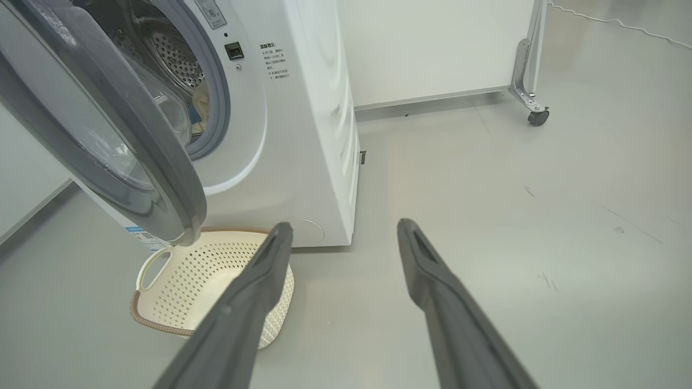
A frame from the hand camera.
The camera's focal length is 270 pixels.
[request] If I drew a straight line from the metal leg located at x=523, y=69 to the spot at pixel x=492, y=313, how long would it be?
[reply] 35.6 inches
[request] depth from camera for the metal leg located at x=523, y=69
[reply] 37.8 inches
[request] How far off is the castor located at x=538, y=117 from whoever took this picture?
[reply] 35.0 inches
